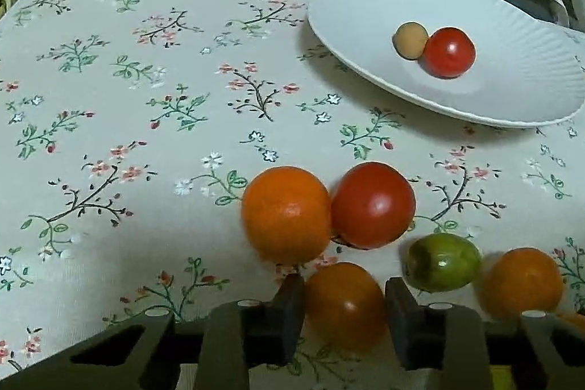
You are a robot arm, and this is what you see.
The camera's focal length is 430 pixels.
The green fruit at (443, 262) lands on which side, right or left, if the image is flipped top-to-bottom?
right
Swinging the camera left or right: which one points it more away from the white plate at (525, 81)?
left
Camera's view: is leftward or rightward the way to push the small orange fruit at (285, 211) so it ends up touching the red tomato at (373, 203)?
rightward
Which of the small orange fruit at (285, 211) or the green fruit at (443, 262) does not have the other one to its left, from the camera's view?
the small orange fruit
